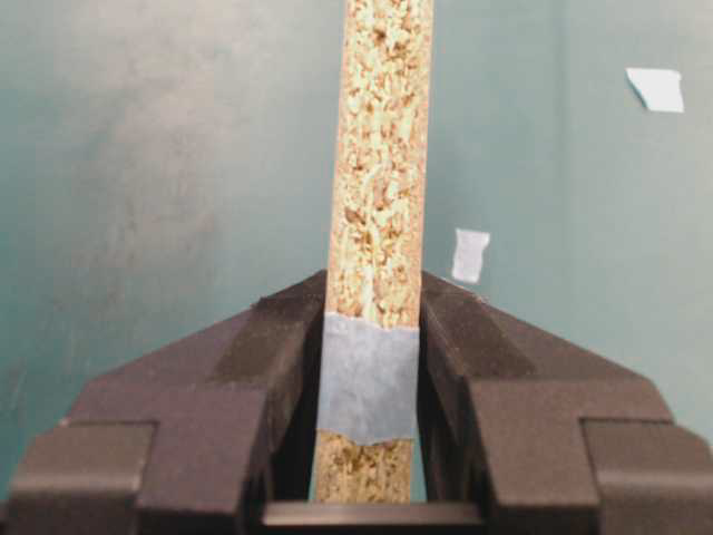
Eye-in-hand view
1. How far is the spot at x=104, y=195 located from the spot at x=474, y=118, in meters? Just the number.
0.135
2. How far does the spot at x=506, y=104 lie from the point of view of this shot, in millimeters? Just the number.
268
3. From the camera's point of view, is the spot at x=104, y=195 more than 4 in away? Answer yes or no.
yes
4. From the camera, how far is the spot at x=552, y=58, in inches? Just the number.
10.9
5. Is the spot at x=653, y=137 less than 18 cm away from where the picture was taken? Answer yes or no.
no
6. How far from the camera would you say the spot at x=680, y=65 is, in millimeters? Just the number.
282
